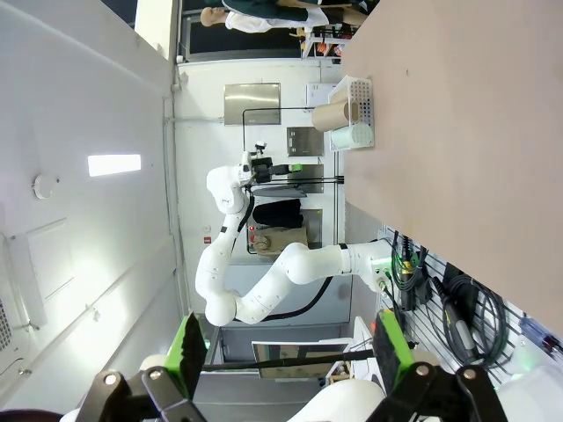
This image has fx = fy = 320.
The surface at column 360, row 331 and the basket located at column 361, row 113 differ in depth, and the closer of them is the basket located at column 361, row 113.
The distance between the lens and the surface at column 514, row 407 is 32 cm.
Measured from the camera, the closer of the surface at column 193, row 64 and the surface at column 113, row 165 is the surface at column 113, row 165.
The nearer to the camera, of the surface at column 134, row 288 and the surface at column 167, row 297, is the surface at column 134, row 288.
Measured from the camera, the surface at column 177, row 182 is 418 cm away.
